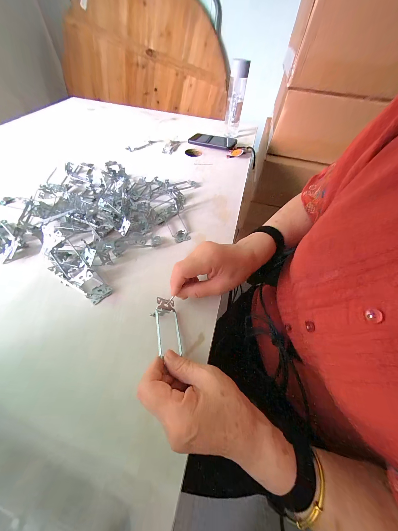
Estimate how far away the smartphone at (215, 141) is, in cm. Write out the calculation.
Edges: (188, 139), (236, 145)
Actual size parallel to the image plane: about 17.2 cm
Apparent size = sqrt((236 - 188)^2 + (145 - 139)^2) = 48 px
Focal length: about 180 px
Depth = focal length * actual size / apparent size = 180 * 17.2 / 48 = 64.5 cm
